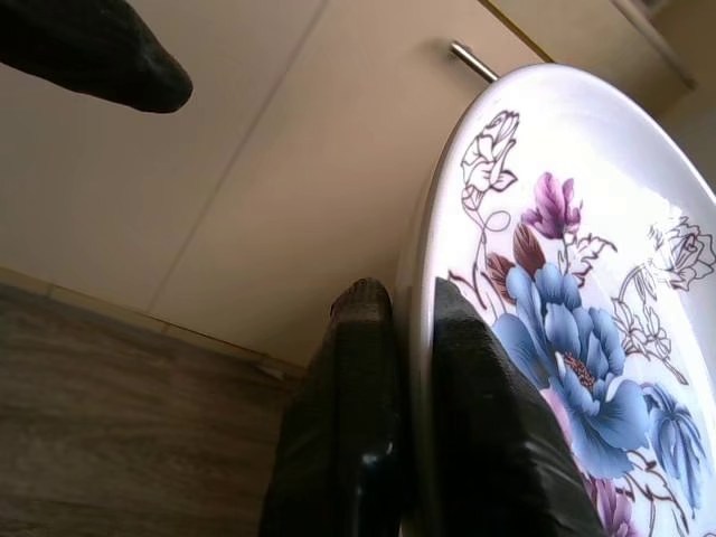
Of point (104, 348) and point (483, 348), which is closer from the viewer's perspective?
point (483, 348)

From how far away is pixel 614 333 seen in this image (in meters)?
0.164

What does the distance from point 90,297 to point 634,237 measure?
2.997 ft

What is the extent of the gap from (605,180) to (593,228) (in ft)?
0.063

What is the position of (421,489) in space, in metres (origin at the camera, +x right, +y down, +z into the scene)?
(0.009, 0.032, 0.063)

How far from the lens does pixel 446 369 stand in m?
0.065

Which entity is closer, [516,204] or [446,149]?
[446,149]

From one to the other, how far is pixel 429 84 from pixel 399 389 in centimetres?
48.8

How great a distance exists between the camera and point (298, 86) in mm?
508

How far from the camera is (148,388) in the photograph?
32.44 inches

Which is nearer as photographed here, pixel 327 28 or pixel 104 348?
pixel 327 28

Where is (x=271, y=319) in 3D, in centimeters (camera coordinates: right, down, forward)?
(-17.2, 11.3, 88.9)

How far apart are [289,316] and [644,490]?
2.536ft

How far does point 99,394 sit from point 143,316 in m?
0.156

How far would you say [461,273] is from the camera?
4.76 inches

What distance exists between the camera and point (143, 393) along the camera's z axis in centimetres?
82.0

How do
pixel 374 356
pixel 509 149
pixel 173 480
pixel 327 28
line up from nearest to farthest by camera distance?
1. pixel 374 356
2. pixel 509 149
3. pixel 327 28
4. pixel 173 480

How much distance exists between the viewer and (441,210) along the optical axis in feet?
0.271

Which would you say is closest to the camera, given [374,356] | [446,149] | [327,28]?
[374,356]

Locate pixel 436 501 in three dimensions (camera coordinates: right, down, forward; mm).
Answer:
(11, 33, 62)

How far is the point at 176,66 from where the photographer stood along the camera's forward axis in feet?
0.411

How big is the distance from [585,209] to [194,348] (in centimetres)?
85.0

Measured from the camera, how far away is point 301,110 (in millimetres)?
528
